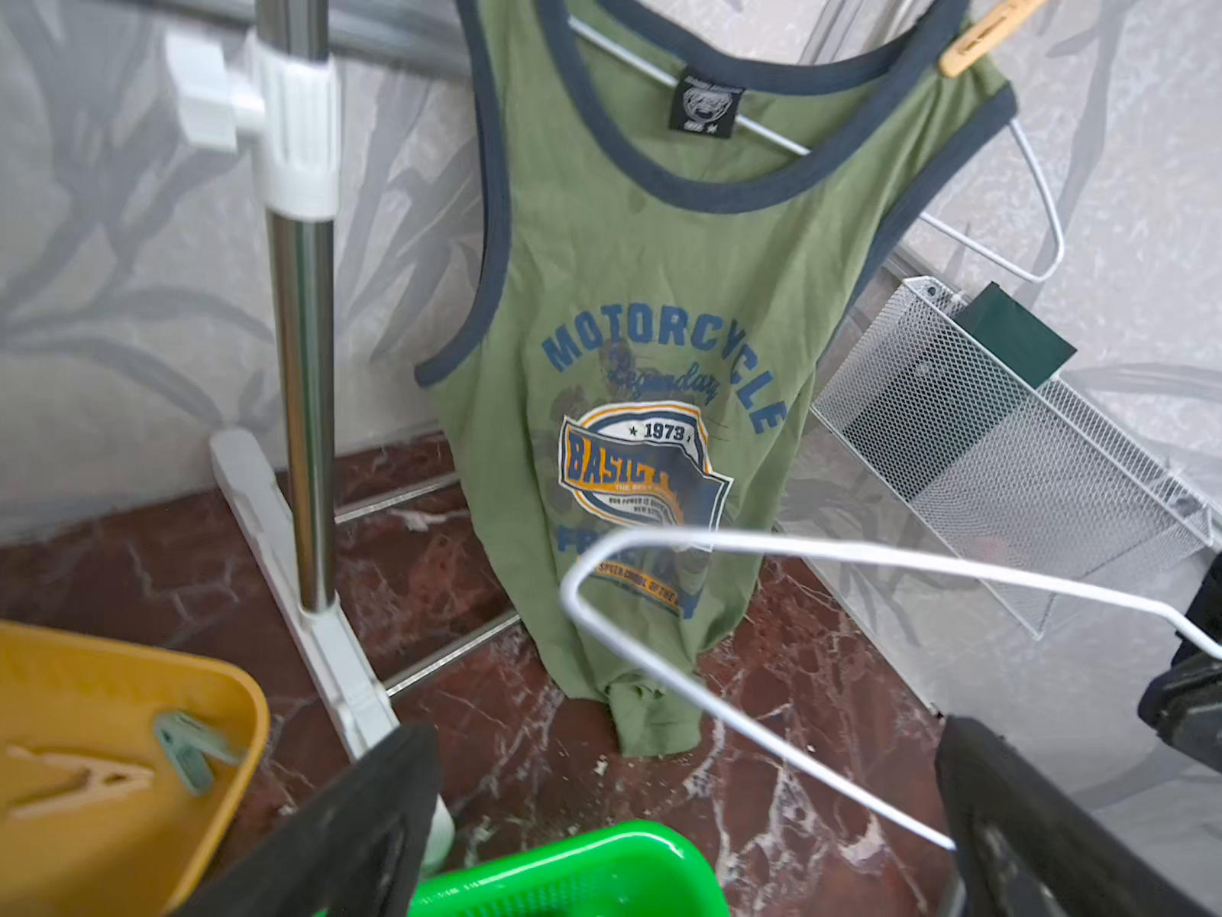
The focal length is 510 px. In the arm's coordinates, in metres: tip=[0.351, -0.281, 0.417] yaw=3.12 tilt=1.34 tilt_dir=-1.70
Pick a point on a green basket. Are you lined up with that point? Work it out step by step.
Green basket: pixel (632, 870)
Where the gripper would land, going straight down: below the image
Error right in the image ≈ 0.102 m
Error up in the image ≈ 0.053 m
Image right, in the arm's axes = (cos(yaw), sin(yaw)) = (cos(3.12), sin(3.12)) = (-1.000, 0.022)
Image up, in the arm's axes = (-sin(yaw), cos(yaw)) = (-0.022, -1.000)
Move = error right * image right + error up * image up = 0.102 * (-1.000, 0.022) + 0.053 * (-0.022, -1.000) = (-0.103, -0.051) m
Goal = tip + move = (0.351, -0.281) + (-0.103, -0.051) = (0.248, -0.332) m
Length of the move = sqrt((-0.103)^2 + (-0.051)^2) = 0.115 m
Lined up (within 0.02 m)? 0.115 >= 0.02, so no
